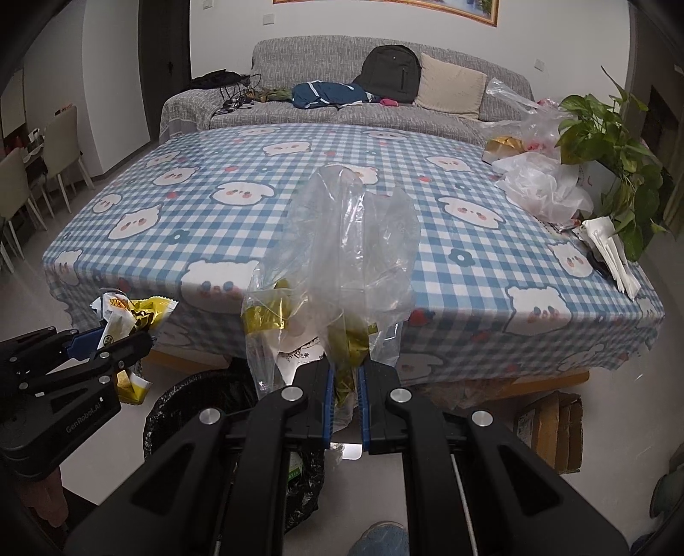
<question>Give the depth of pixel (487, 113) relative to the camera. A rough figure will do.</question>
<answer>1272 mm</answer>
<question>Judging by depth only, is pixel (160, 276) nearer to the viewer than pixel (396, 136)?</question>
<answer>yes</answer>
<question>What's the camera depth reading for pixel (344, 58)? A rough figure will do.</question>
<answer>1215 mm</answer>
